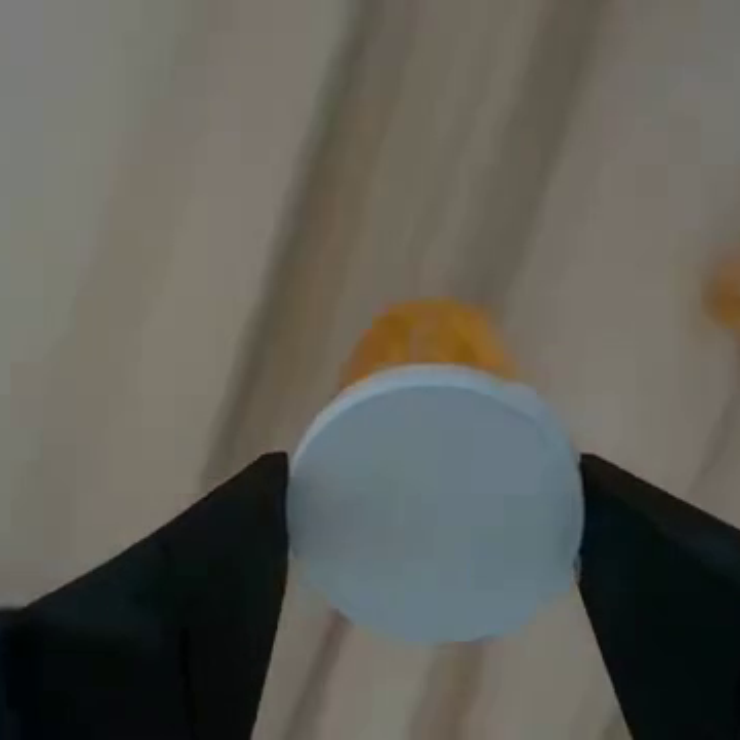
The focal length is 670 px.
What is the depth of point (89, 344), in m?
0.203
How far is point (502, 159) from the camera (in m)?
0.330
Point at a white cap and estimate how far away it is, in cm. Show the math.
Pixel: (434, 502)
Endpoints: (435, 366), (435, 642)
Size in pixels = 642 − 366 = 276 px
Physical size ≈ 4.3 cm
Depth = focal length × physical size ÷ size in pixels = 670 × 4.3 ÷ 276 = 10.4 cm
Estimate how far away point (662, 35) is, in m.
0.318
